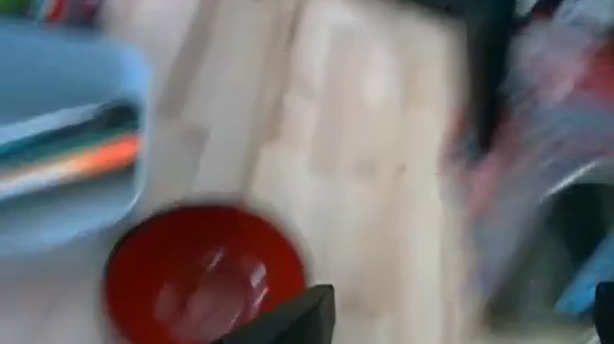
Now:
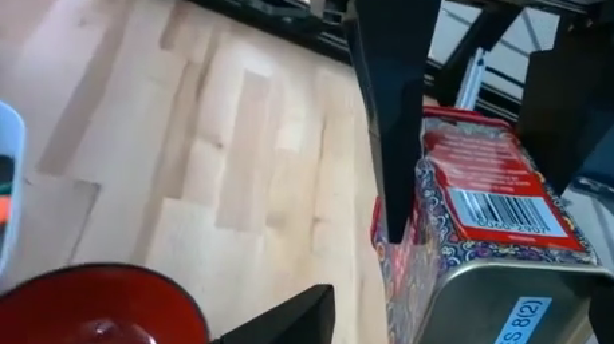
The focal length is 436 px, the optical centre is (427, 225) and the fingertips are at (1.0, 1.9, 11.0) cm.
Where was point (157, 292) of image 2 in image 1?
[261, 229]
